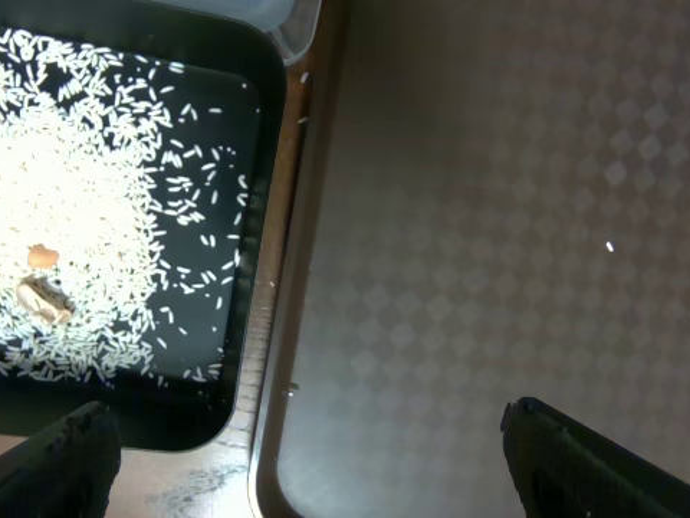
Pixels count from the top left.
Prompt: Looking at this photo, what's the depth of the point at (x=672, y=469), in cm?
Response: about 29.1 centimeters

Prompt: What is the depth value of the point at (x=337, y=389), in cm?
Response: about 25.0 centimeters

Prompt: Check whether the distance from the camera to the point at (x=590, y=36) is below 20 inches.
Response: yes

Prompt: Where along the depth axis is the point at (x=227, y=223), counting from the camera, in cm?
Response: about 23.4 centimeters

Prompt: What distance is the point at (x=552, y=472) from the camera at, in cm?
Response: about 8.1 centimeters

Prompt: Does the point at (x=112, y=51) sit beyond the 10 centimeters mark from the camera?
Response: yes

